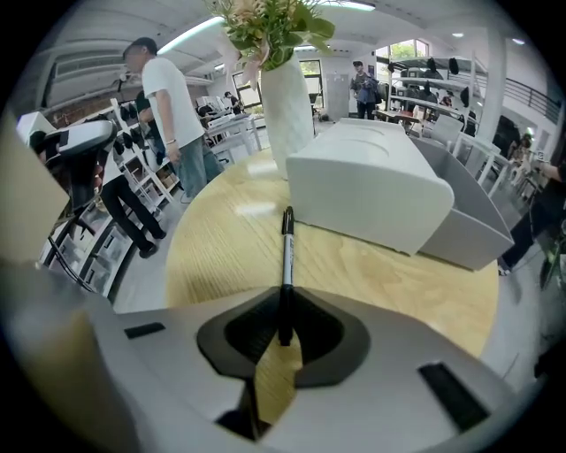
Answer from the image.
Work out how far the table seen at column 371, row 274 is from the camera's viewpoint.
11.2 centimetres, roughly.
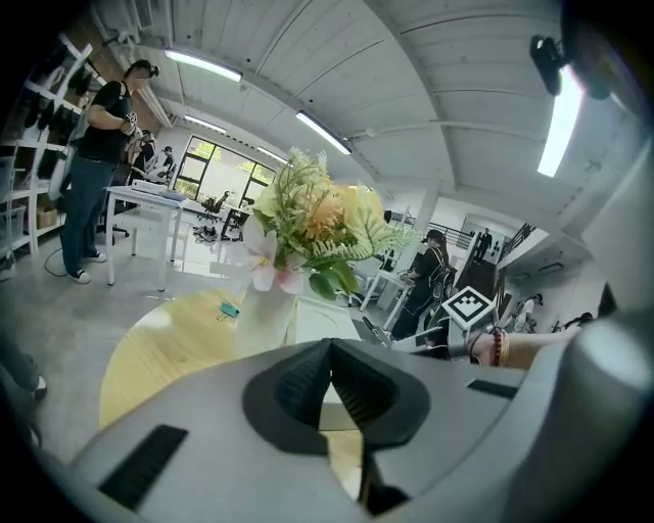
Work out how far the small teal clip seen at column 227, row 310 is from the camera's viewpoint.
31.0 centimetres, roughly.
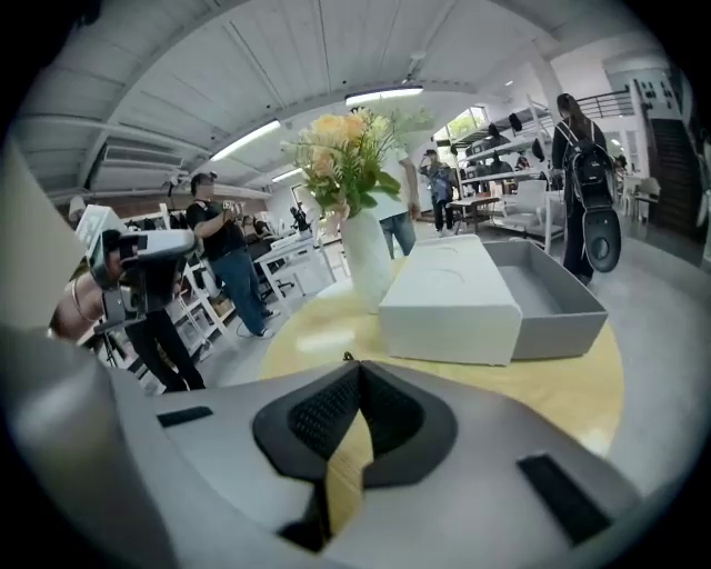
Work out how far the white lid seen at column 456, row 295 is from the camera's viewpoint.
15.7 centimetres, roughly.
